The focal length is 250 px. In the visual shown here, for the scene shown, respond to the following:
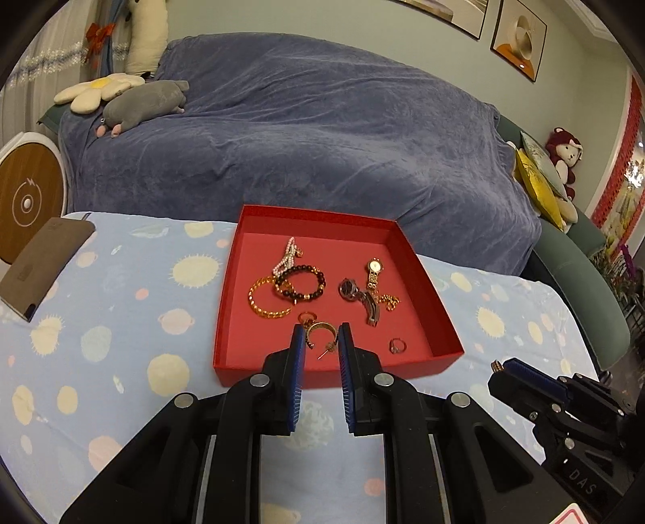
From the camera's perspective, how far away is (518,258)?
911 mm

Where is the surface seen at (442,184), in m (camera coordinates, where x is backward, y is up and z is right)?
(-0.810, 0.321, 0.437)

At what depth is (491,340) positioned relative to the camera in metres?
0.309

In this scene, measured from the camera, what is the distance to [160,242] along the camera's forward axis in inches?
12.01

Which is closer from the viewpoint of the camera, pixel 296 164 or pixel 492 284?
pixel 492 284

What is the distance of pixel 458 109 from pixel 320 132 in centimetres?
90.3

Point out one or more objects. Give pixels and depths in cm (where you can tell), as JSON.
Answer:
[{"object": "gold watch", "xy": [373, 272], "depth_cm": 34.9}, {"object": "dark bead bracelet", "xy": [300, 282]}, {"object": "blue-covered sofa", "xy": [302, 133], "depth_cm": 80.6}, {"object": "gold hoop earring", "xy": [321, 331]}, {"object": "dark watch", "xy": [357, 294], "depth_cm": 30.8}, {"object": "brown notebook", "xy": [44, 266]}]

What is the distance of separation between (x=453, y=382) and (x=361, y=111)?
1091 mm

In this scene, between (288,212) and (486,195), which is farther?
(486,195)

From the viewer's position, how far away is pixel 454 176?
87.8cm

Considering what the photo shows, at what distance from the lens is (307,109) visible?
0.910 meters

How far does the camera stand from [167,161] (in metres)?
0.645

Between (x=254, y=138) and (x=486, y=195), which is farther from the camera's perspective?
(x=486, y=195)

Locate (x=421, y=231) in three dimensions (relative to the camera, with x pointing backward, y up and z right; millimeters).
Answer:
(-829, 141, 344)

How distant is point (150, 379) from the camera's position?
0.587ft

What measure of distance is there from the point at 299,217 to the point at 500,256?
968 mm

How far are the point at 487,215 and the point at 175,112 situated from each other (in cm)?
143.3

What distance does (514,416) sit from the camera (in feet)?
0.704
